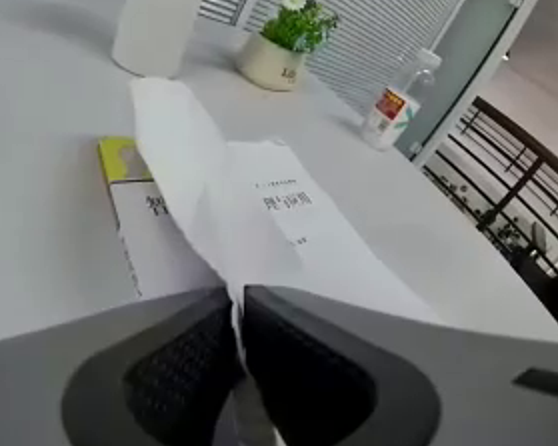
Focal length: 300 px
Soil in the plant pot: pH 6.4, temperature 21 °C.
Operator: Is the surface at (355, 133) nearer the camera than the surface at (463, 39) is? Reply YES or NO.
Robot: YES
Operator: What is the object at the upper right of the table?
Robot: It is a clear plastic bottle with a white cap and a red and yellow label.
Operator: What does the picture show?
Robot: A gripper holds a thin white sheet of tissue or paper over a book on a white table, with a potted plant and a bottle further back.
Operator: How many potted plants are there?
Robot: Just one.
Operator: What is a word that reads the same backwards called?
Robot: A word that reads the same backwards is called a palindrome.
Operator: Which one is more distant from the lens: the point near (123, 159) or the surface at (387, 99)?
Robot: surface at (387, 99)
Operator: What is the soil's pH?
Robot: The soil's pH is 6.4.
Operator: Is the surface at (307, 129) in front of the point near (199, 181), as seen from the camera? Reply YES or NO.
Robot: NO
